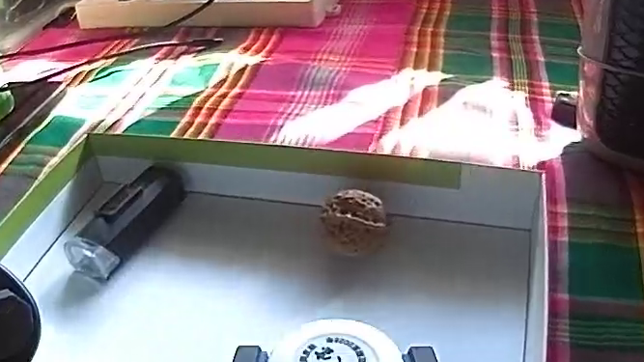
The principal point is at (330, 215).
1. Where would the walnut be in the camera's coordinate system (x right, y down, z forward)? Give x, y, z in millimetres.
(12, 3, 251)
